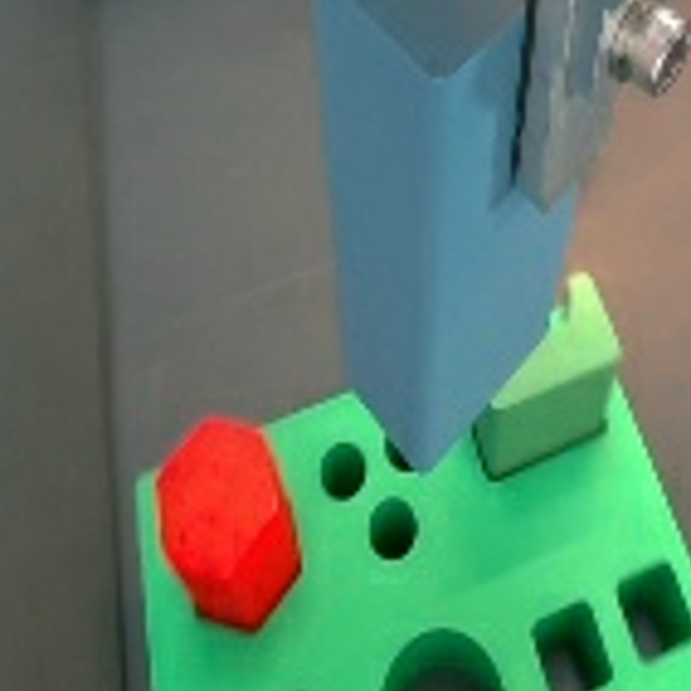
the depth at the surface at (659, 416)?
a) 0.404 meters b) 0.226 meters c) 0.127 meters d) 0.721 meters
a
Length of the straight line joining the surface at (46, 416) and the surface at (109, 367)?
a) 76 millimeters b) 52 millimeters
b
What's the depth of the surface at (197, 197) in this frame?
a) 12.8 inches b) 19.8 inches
b
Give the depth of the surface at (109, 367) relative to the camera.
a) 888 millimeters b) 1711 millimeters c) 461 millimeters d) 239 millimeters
c
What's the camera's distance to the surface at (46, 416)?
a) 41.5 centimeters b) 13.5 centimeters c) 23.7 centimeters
a
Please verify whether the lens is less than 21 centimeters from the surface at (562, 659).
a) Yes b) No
b
